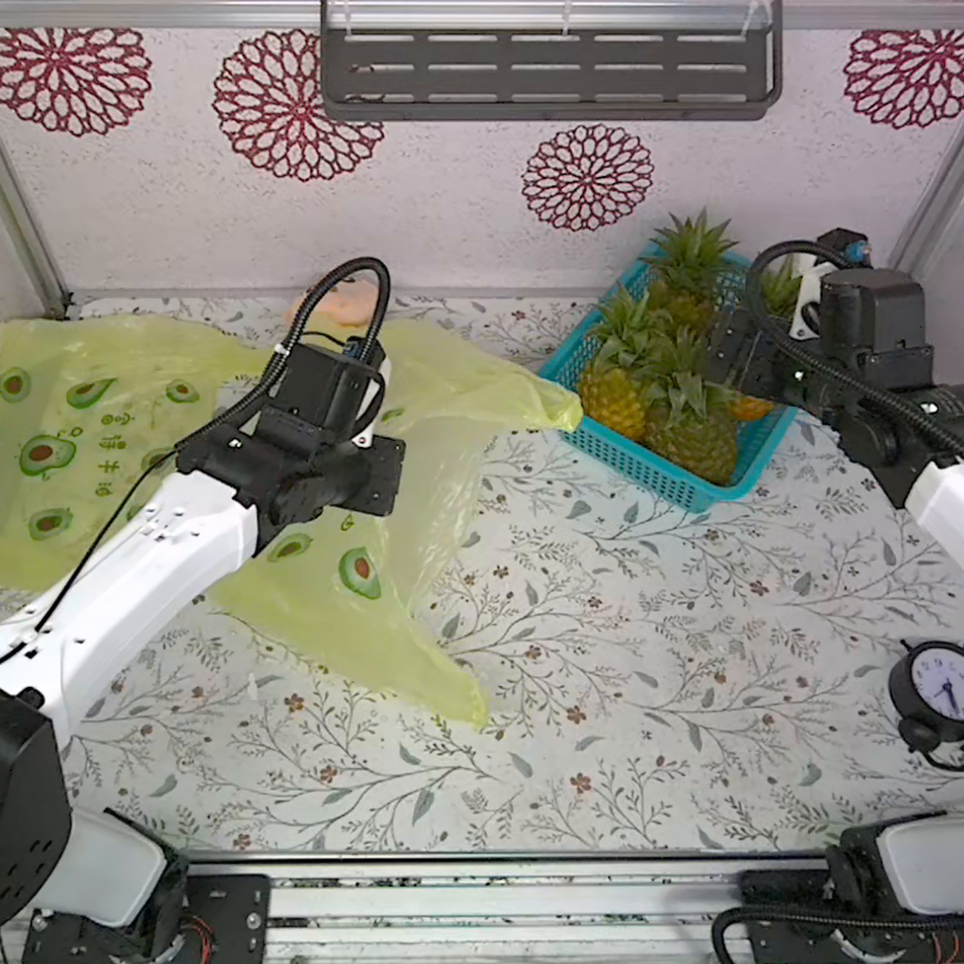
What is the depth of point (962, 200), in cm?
112.6
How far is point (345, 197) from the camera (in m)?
1.166
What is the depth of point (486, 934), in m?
0.757
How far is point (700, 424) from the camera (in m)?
0.938
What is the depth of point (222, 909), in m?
0.759
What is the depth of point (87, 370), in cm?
114.1
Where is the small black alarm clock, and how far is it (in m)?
(939, 694), 0.858 m
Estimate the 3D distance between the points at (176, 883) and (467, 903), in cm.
26.4
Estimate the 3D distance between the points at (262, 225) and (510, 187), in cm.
33.5
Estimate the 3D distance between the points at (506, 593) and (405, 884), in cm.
29.3
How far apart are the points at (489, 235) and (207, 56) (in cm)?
43.4
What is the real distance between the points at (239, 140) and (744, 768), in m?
0.896
